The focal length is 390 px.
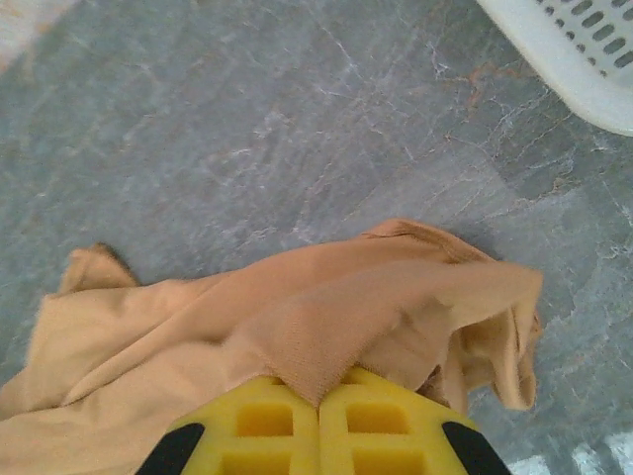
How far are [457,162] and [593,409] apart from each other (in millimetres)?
160

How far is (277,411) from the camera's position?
0.234 feet

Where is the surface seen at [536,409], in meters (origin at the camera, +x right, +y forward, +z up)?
(0.126, 0.224, -0.102)

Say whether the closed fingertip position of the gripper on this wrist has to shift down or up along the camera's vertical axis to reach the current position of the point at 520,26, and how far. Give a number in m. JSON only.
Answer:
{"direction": "up", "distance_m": 0.108}

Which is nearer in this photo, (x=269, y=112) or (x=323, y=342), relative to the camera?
(x=323, y=342)

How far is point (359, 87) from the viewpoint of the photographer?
26.4 cm

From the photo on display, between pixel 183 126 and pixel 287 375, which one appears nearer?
pixel 287 375

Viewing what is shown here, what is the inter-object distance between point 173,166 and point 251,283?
13.6 cm

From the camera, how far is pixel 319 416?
0.217 ft

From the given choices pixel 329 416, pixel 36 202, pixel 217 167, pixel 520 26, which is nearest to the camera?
pixel 329 416

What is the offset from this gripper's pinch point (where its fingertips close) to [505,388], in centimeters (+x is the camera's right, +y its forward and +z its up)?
(8.8, 8.9, -3.8)

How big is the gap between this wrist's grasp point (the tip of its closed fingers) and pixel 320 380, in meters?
0.016

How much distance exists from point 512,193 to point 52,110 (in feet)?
1.351

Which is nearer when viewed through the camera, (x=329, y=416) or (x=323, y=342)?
(x=329, y=416)

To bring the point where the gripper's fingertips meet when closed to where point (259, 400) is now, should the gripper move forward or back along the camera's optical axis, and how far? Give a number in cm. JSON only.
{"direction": "back", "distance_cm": 2.2}

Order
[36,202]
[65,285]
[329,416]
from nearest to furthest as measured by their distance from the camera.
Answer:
[329,416] → [65,285] → [36,202]

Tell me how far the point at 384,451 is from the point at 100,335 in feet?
0.978

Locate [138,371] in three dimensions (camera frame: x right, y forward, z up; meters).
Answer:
(-0.125, 0.264, -0.094)

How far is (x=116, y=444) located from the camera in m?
0.275

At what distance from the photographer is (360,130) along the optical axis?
26.3 centimetres

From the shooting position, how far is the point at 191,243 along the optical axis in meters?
0.312

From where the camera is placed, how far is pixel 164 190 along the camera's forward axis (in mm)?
322

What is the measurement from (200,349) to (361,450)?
0.203 metres

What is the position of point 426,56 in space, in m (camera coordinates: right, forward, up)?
(0.068, 0.248, 0.114)

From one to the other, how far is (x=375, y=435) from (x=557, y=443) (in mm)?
223

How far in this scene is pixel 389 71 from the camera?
25.6 cm

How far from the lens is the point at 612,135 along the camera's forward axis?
21.2cm
